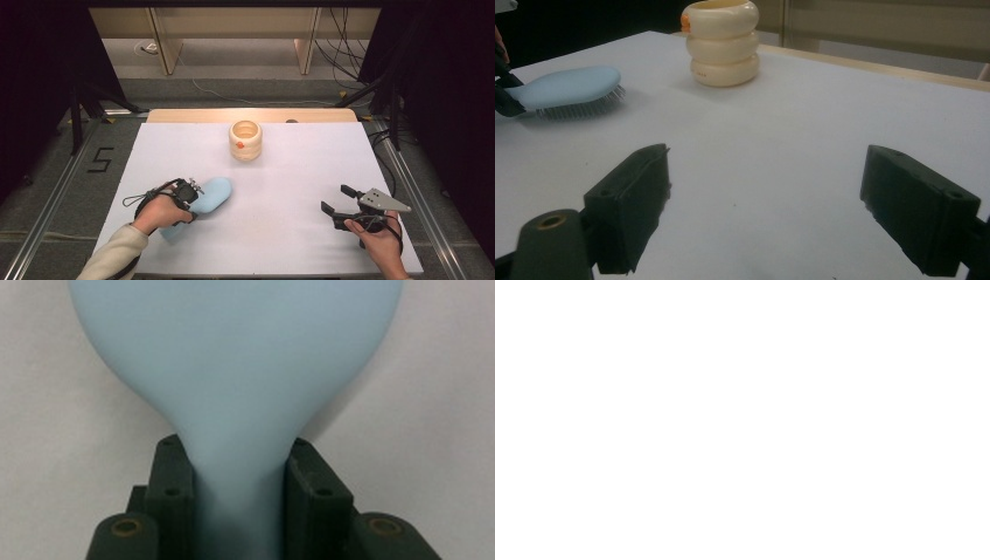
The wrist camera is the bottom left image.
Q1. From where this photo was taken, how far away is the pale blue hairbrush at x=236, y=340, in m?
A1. 0.07 m

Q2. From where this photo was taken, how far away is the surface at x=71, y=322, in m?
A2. 0.12 m

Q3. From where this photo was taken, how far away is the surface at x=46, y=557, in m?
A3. 0.12 m

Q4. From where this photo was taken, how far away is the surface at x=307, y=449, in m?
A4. 0.09 m

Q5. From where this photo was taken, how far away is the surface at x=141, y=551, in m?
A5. 0.06 m

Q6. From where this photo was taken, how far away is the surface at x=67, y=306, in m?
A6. 0.12 m

